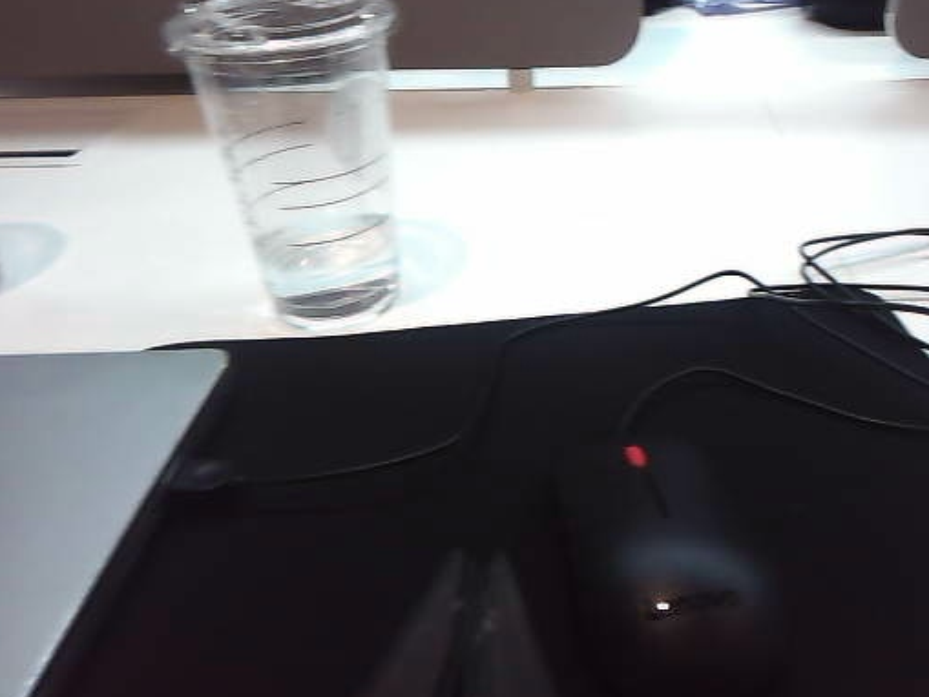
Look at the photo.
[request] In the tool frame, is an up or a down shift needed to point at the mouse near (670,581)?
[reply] Move down.
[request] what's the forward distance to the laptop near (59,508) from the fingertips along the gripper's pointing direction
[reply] About 129 mm.
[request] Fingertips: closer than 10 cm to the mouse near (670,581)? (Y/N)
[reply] N.
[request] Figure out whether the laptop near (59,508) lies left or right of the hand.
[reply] Pretty sure it's left.
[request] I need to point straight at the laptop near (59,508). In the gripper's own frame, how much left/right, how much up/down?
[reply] Shift 160 mm left and 131 mm down.
